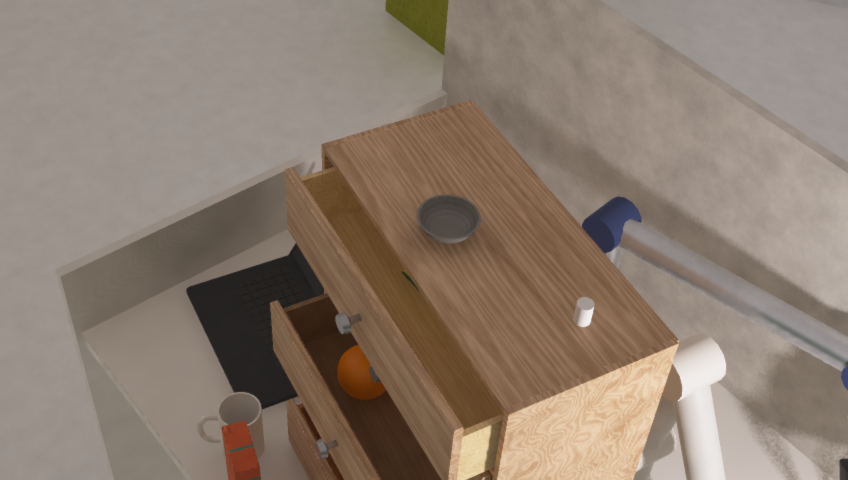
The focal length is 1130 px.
The straight-line distance between the cylinder at 583,311 and pixel 409,368 is 0.21 m.
Measured from the camera, pixel 409,368 is 1.28 m away.
The depth of pixel 313,475 is 1.83 m.
The estimated depth of the bowl at 448,218 from the camera is 1.42 m.
